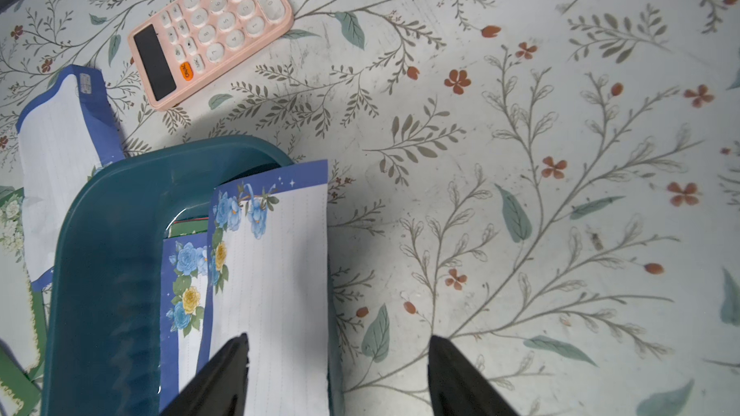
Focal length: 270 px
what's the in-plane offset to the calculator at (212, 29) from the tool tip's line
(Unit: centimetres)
left by 11.1, then up by 10.3
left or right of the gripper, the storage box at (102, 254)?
left
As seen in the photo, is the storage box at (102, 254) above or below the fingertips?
above
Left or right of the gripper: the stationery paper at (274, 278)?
left
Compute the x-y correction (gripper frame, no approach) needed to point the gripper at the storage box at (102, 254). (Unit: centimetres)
left by 16.1, then down by 2.6
